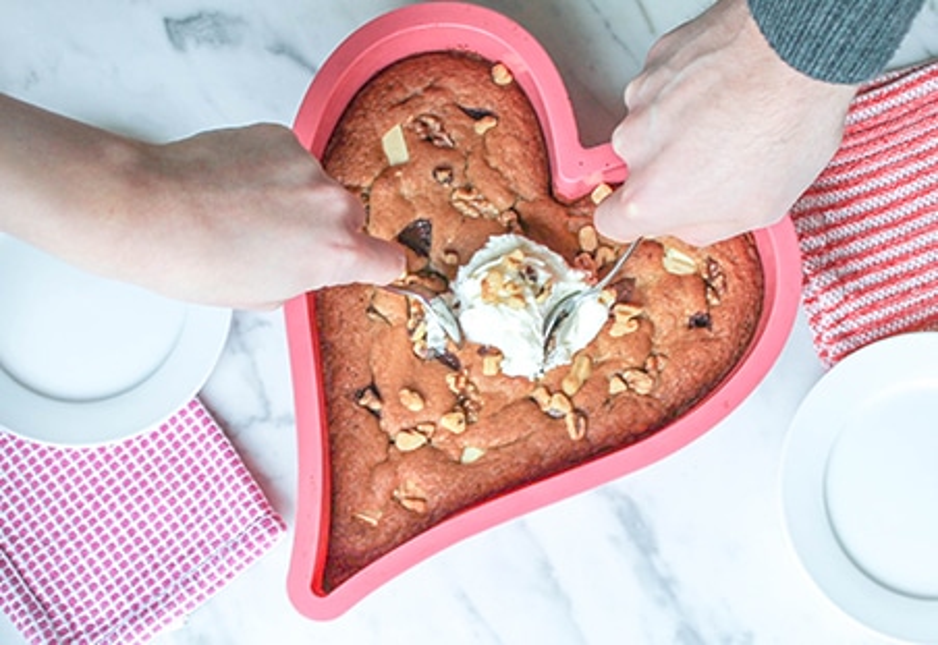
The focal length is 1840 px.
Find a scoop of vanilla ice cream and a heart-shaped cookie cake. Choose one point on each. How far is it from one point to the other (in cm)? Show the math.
Scoop of vanilla ice cream: pixel (523, 303), depth ≈ 94.5 cm
Heart-shaped cookie cake: pixel (465, 397), depth ≈ 97.7 cm
Difference across the image ≈ 5.8 cm
Depth difference = 97.7 - 94.5 = 3.2 cm
Total distance = sqrt(difference across the image^2 + depth difference^2) = sqrt(5.8^2 + 3.2^2) = 6.6 cm
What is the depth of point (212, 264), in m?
0.843
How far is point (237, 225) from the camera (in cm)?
85.0
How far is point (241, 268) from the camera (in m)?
0.849
